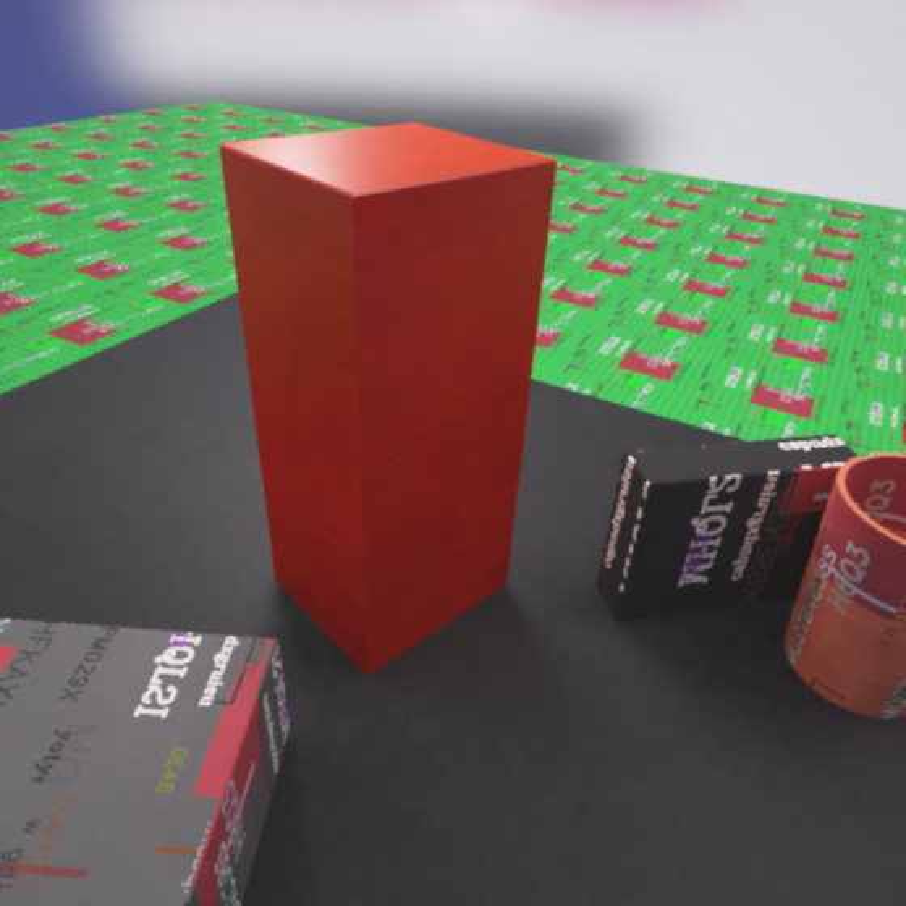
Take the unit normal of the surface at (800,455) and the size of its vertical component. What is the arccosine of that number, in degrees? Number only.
0
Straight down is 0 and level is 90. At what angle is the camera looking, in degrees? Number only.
56
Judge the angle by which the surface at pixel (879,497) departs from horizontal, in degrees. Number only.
86
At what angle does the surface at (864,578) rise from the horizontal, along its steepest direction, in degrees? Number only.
86
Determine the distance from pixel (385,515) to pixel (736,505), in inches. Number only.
6
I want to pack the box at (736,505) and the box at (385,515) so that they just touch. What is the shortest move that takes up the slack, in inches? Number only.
2
